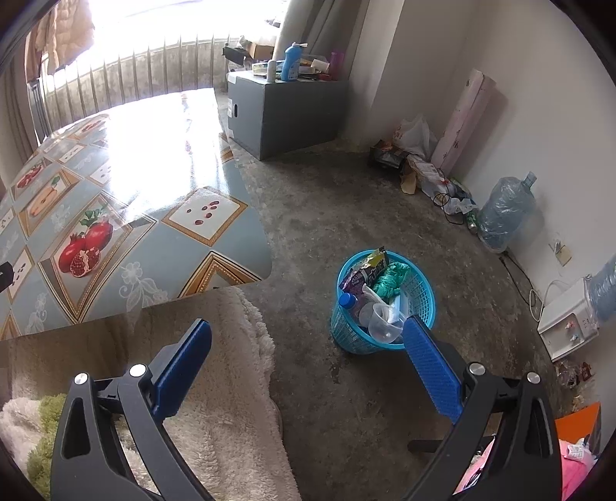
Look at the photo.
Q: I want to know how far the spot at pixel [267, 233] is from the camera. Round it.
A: The camera is 0.85 m from the spot at pixel [267, 233].
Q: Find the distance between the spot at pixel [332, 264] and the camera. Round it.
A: I'd estimate 0.81 m.
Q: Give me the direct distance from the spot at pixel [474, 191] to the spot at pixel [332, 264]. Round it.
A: Approximately 1.20 m.
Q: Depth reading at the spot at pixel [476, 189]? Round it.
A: The depth is 1.22 m.
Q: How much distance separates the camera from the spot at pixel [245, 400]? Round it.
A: Maybe 0.21 m.
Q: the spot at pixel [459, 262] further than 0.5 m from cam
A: Yes
